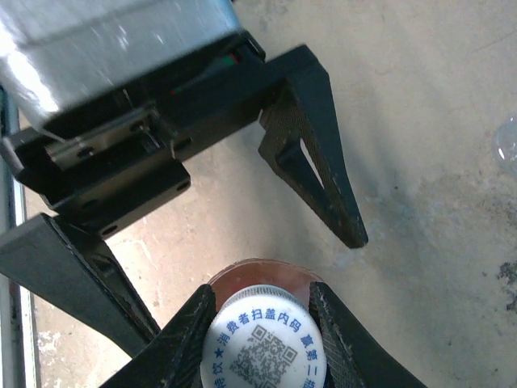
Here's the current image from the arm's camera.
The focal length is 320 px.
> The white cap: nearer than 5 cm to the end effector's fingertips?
yep
